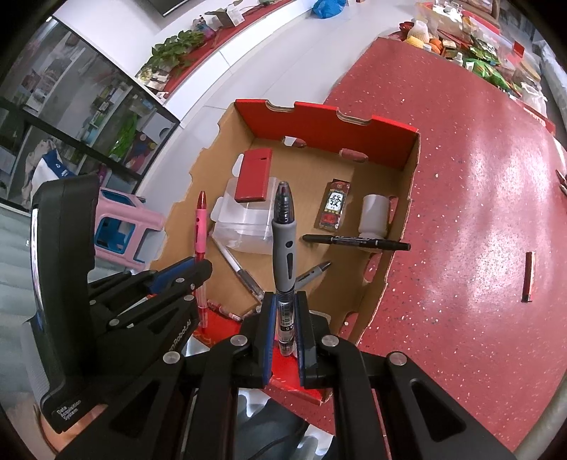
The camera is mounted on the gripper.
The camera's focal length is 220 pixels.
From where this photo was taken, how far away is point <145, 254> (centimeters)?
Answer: 109.3 centimeters
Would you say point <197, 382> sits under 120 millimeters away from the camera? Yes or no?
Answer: Yes
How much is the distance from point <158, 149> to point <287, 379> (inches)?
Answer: 57.4 inches
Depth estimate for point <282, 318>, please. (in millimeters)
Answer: 108 millimeters
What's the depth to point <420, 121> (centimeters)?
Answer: 24.7 centimeters
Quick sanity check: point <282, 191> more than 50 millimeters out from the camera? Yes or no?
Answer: Yes
